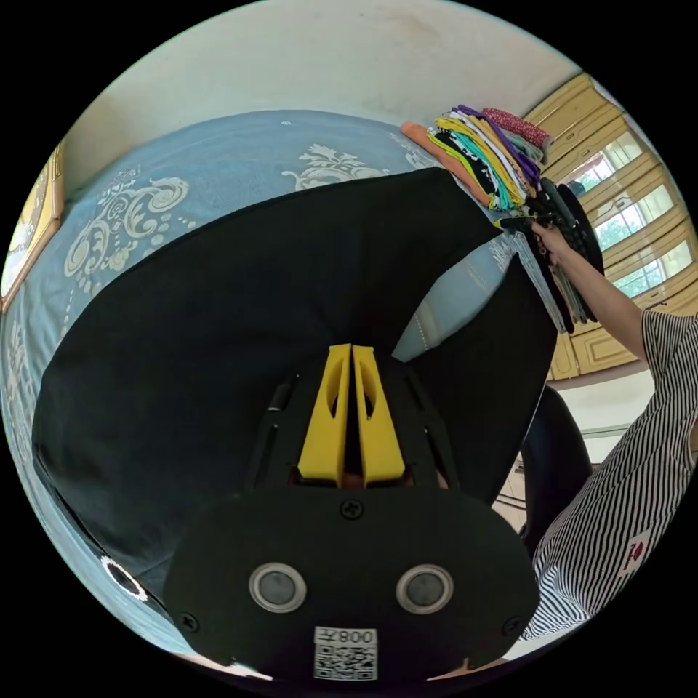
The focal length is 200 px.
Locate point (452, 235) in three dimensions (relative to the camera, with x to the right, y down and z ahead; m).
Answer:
(0.169, -0.201, 0.288)

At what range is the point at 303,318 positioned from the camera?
16.2cm

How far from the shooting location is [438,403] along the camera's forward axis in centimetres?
19.1

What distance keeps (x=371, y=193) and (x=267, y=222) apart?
0.544 ft

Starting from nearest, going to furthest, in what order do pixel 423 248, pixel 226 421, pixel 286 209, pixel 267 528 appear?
1. pixel 267 528
2. pixel 226 421
3. pixel 286 209
4. pixel 423 248

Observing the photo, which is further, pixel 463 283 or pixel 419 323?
pixel 463 283

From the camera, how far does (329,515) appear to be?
0.045 metres

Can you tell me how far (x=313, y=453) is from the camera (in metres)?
0.066

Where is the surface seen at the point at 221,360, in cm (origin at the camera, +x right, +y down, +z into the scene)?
(-9.4, 0.4, 13.0)

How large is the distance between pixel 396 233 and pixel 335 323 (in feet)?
0.516

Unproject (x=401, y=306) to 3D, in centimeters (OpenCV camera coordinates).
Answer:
(5.2, -5.1, 20.9)

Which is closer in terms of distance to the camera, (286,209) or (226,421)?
(226,421)

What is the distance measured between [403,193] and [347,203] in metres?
0.132

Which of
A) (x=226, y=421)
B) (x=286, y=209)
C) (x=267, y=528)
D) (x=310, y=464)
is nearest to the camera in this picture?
(x=267, y=528)

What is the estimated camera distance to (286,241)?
17.2cm

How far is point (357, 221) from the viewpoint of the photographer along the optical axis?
0.212 meters

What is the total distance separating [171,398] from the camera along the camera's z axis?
0.359ft

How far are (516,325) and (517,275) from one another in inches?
6.71

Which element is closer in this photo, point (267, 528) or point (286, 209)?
point (267, 528)

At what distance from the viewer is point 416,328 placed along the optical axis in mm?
211

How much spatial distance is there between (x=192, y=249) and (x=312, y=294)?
12.4 centimetres

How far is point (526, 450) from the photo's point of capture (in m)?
0.308

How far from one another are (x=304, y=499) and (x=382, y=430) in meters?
0.038
